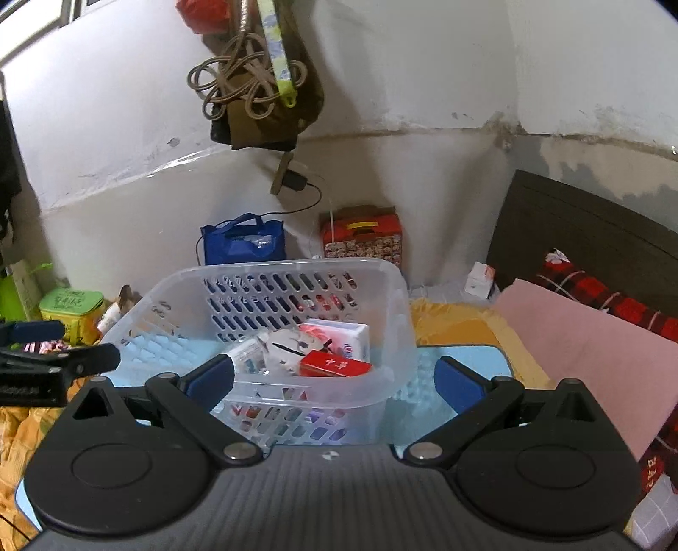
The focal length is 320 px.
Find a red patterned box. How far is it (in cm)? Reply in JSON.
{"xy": [362, 235], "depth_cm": 101.0}
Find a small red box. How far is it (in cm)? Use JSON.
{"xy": [335, 365], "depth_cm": 24.8}
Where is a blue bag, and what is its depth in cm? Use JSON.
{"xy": [244, 244], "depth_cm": 87.1}
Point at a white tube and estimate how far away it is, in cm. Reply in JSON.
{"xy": [250, 352], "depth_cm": 34.7}
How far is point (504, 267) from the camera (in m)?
1.05
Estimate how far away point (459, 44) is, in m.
0.80
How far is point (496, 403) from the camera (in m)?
0.07
